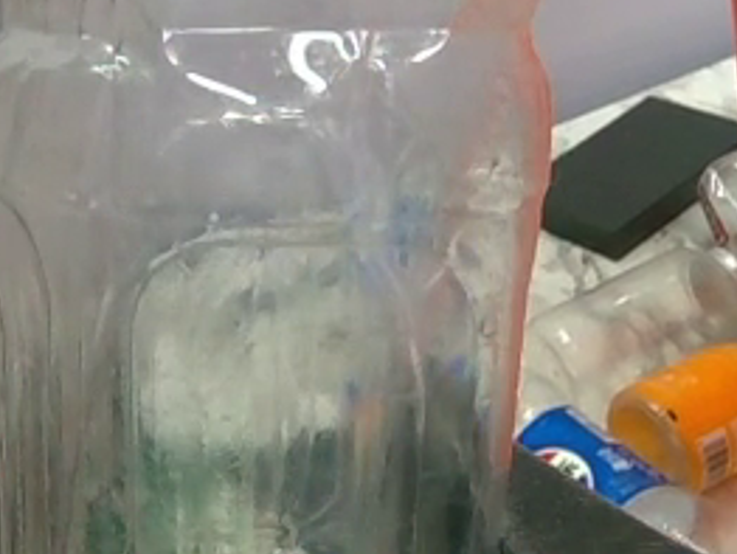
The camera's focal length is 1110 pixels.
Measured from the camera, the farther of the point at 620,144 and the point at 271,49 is the point at 620,144.
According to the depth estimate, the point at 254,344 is 0.090m from the camera.
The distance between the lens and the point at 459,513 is 0.093m.
